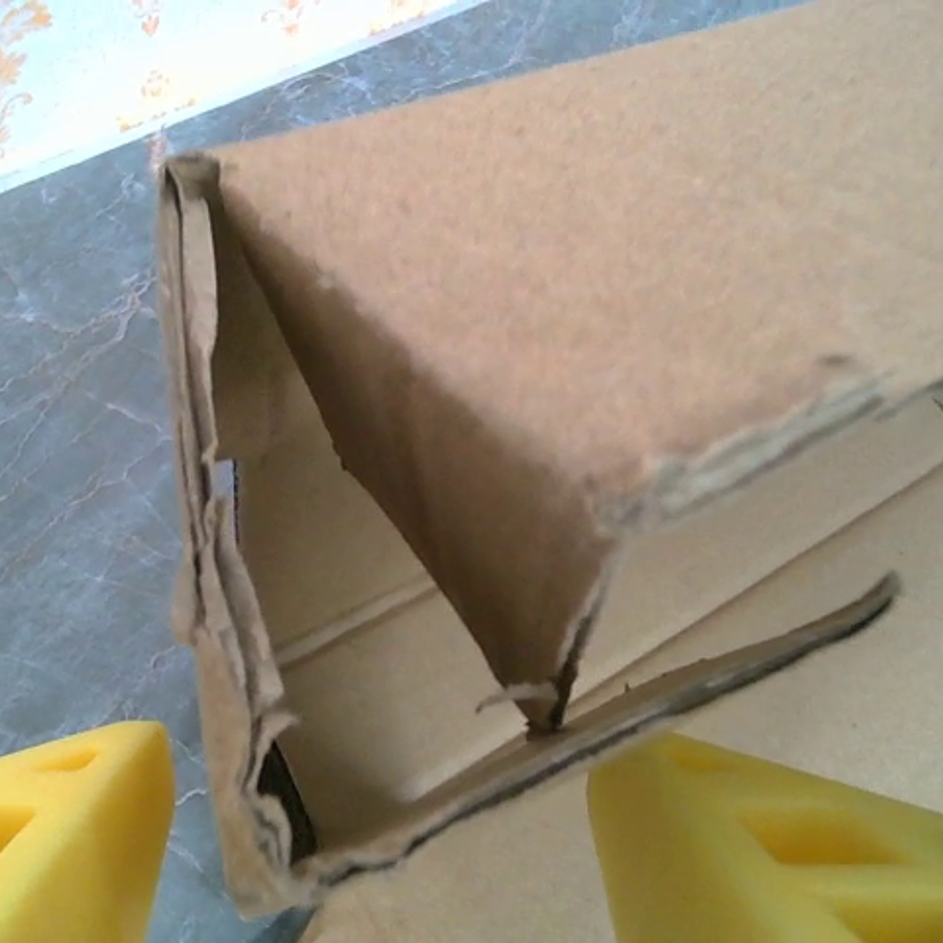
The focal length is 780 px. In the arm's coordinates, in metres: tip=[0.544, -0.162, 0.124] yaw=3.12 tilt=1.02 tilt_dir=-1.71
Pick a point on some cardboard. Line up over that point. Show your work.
Cardboard: pixel (543, 342)
Where the gripper would land: (379, 759)
Offset right in the image ≈ 0.002 m
Offset up in the image ≈ 0.018 m
Image right, in the arm's axes = (cos(yaw), sin(yaw)) = (cos(3.12), sin(3.12)) = (-1.000, 0.022)
Image up, in the arm's axes = (-sin(yaw), cos(yaw)) = (-0.022, -1.000)
Move = offset right · image right + offset up · image up = 0.002 · (-1.000, 0.022) + 0.018 · (-0.022, -1.000) = (-0.002, -0.018) m
New position = tip + move = (0.544, -0.162) + (-0.002, -0.018) = (0.542, -0.180) m
Distance to move = √((-0.002)² + (-0.018)²) = 0.018 m
Lined up to begin with (within 0.02 m)? 0.018 < 0.02, so yes
